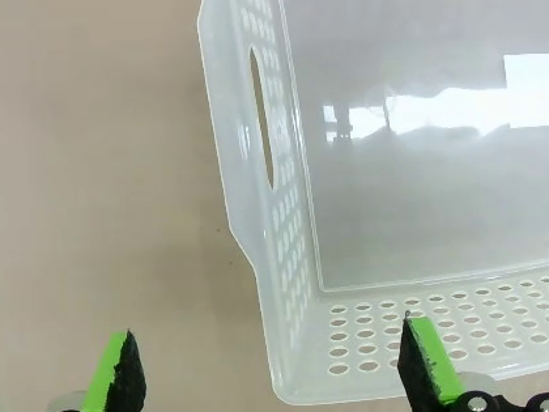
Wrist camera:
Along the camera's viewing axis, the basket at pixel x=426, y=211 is 0.225m out.
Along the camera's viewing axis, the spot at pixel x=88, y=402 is 0.096m out.
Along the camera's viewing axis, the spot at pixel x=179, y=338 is 0.259m out.
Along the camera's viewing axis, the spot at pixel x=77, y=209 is 0.250m out.
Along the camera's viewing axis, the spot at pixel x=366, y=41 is 0.211m out.
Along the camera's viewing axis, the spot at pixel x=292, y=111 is 0.222m out.
